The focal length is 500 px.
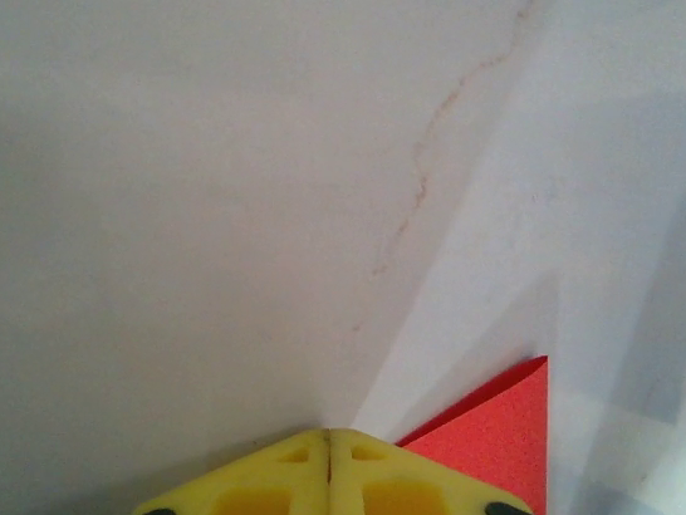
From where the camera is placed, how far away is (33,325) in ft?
0.198

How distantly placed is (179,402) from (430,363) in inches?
2.29

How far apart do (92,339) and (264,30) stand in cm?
5.2

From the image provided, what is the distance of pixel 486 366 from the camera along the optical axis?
0.126m

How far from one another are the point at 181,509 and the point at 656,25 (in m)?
0.189

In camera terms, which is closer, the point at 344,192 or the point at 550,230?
the point at 344,192

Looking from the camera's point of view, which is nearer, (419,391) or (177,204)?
(177,204)

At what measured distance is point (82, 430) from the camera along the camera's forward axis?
6.6 cm

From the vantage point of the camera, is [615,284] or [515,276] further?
[615,284]

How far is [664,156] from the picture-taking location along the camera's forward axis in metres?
0.180

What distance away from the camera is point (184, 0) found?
0.222 feet

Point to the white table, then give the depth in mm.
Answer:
(171, 222), 70 mm

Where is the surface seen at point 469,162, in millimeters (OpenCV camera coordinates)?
(28, -21, 111)

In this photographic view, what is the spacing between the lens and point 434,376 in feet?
0.370

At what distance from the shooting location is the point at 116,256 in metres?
0.066

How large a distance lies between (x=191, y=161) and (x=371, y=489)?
5.4 cm

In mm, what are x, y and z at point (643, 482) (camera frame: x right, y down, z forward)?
(129, 97, 213)

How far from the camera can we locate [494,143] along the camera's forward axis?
0.380 feet
